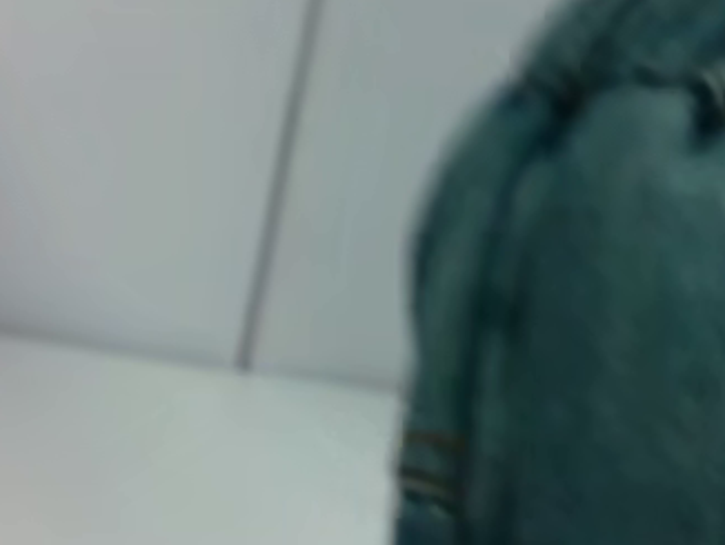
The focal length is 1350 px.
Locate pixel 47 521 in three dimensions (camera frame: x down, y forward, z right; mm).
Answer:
(101, 544, -127)

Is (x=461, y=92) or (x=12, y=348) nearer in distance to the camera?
(x=12, y=348)

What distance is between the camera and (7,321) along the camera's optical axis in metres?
1.00

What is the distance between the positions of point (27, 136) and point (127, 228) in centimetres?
9.8

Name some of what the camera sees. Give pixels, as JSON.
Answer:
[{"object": "raised shorts", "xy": [657, 477]}]

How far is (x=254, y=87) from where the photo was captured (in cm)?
104.3

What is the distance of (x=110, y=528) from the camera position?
0.55 m

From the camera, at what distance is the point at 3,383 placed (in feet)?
2.60

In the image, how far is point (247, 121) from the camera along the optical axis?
3.425ft

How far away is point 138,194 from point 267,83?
13.1 cm

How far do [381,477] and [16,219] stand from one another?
0.38 meters

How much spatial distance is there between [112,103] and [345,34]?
191 millimetres

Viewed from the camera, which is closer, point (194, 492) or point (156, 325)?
point (194, 492)

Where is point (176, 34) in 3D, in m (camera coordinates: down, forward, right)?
(-0.176, 1.014, -0.137)

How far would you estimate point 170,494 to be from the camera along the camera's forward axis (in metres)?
0.62

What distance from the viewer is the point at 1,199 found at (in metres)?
0.98

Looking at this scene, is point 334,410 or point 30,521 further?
point 334,410

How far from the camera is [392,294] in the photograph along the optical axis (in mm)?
1119
